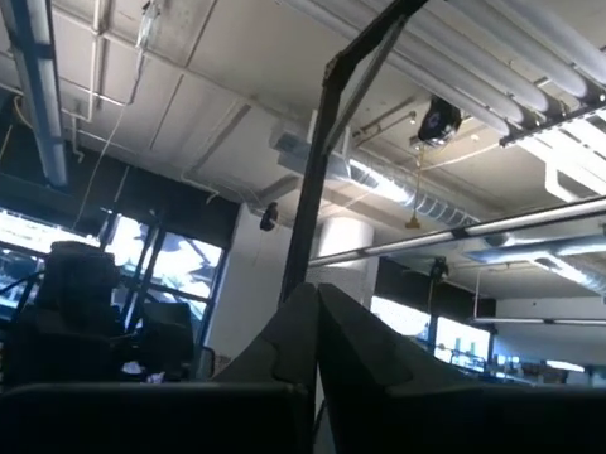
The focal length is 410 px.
What's the range from the camera to pixel (27, 165) (feet)?
about 13.6 feet
Which is closer to the camera if you compare pixel (246, 165) and pixel (461, 168)?
pixel (461, 168)
Give the depth of pixel (330, 366) relative to the camera. Give it in feet.
about 0.3 feet
How far away does pixel (575, 126) sit from the point where this was shot (feet)?
about 7.6 feet
the depth at pixel (535, 138) (feet)?
about 8.0 feet
